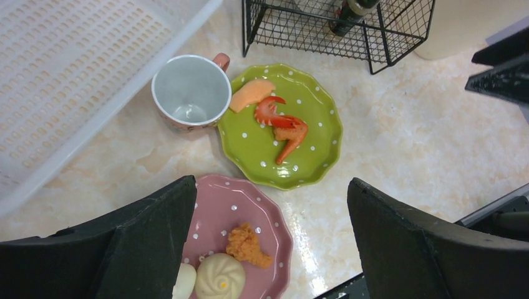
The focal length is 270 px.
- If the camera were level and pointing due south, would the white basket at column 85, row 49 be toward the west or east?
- east
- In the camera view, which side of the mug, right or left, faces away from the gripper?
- left
